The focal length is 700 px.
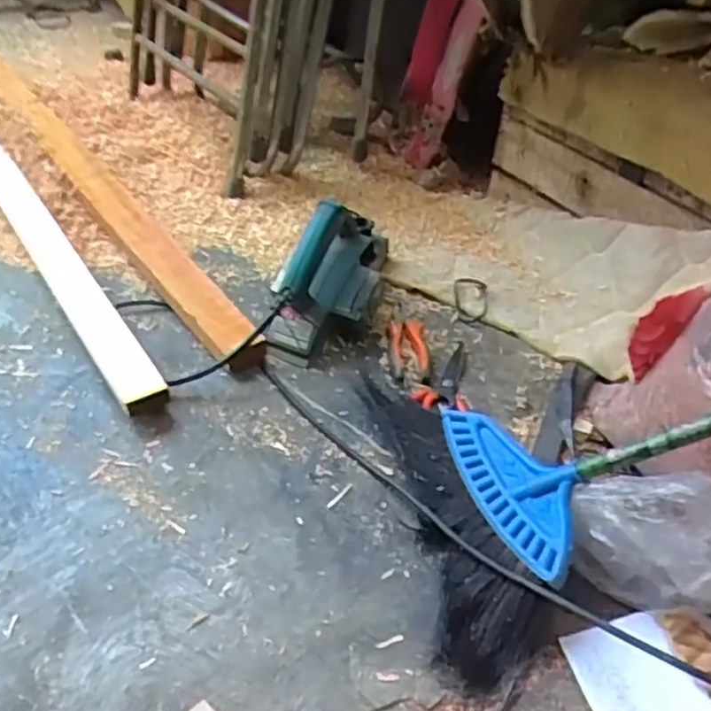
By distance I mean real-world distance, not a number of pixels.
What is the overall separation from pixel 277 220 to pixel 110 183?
0.269 metres

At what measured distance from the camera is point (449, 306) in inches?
38.71

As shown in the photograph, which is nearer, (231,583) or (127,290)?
(231,583)

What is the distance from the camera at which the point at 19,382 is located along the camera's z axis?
85.8 centimetres

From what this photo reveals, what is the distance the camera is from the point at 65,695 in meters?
0.595

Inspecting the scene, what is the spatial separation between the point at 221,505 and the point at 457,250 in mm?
542

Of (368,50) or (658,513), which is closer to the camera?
(658,513)

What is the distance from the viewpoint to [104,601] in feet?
2.162

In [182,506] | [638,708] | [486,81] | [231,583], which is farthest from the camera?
[486,81]

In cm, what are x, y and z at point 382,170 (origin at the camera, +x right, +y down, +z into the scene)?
(4.7, -32.9, 125.0)

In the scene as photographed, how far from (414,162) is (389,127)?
11.3 centimetres

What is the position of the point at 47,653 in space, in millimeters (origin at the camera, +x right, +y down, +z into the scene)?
(-279, 269, 621)

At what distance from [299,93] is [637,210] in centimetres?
55.9

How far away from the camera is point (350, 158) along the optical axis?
125.3 centimetres

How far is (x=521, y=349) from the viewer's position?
0.924 metres

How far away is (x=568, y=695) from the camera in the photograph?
61.0 centimetres

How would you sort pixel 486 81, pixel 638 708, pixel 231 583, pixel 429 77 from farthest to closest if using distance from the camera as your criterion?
pixel 429 77
pixel 486 81
pixel 231 583
pixel 638 708

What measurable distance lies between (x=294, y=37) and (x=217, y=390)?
59.4 cm

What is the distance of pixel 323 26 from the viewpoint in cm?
112.1

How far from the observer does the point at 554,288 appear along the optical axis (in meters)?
0.979

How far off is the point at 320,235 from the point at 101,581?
18.91 inches

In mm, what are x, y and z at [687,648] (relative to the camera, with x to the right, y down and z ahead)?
(295, 260, 618)

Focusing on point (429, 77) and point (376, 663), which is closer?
point (376, 663)
